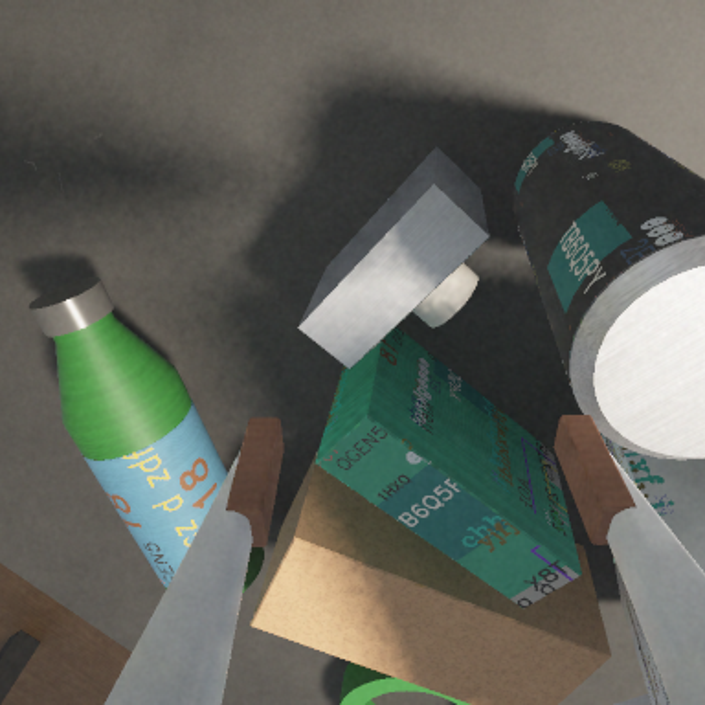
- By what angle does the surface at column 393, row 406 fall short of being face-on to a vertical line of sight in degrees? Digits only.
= 90
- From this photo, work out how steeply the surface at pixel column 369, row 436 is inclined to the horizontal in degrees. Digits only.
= 0
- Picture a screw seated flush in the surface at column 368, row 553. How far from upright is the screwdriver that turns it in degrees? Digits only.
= 89
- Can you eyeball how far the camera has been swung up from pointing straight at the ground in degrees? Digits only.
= 31
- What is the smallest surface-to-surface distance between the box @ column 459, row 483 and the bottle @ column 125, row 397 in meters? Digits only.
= 0.073
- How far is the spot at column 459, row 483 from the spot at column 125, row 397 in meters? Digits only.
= 0.144
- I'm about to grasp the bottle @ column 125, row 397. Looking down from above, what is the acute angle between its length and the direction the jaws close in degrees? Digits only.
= 75
